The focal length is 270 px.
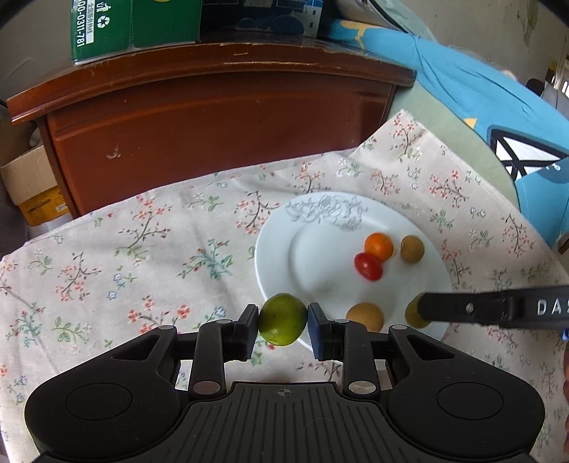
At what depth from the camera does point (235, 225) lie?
10.44 inches

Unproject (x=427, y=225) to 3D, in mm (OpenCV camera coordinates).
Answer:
(185, -27, 311)

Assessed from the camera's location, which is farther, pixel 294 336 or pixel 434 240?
pixel 434 240

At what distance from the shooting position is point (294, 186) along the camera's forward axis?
32.2 centimetres

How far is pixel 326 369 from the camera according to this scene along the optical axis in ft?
0.605

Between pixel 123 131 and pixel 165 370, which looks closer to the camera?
pixel 165 370

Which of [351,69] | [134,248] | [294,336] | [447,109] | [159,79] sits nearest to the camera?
[294,336]

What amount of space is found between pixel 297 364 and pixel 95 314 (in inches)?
6.84

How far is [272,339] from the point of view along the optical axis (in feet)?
0.476

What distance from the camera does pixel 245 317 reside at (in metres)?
0.130

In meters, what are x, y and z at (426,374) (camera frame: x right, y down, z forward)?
(0.039, 0.035, 0.059)

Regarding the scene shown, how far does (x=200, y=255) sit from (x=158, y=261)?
0.132 feet

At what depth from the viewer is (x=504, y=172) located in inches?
9.27

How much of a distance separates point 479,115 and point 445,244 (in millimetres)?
177

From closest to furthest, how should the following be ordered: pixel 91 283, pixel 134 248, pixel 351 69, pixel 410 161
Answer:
pixel 91 283 → pixel 134 248 → pixel 351 69 → pixel 410 161

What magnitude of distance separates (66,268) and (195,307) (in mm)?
149

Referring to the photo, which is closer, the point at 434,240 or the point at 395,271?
the point at 395,271

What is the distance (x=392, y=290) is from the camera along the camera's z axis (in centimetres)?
23.6

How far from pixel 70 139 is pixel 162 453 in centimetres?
26.1

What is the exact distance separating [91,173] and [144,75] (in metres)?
0.115

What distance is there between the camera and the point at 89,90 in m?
0.142

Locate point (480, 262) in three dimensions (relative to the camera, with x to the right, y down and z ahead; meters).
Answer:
(0.257, 0.022, 0.281)

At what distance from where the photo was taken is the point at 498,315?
9.6cm
